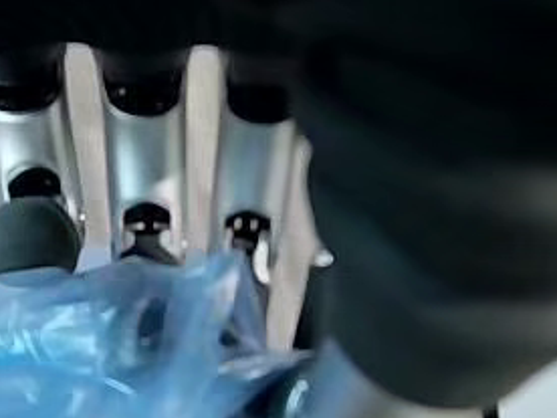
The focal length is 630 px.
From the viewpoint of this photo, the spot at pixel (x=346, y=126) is 0.07 metres away.
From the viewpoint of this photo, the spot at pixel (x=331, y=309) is 0.09 metres away.
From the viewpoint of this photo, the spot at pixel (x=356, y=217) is 0.07 metres away.
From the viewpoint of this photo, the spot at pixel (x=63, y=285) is 0.13 metres away.
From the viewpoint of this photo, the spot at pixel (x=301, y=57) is 0.07 metres away.
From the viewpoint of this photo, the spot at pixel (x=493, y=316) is 0.07 metres away.
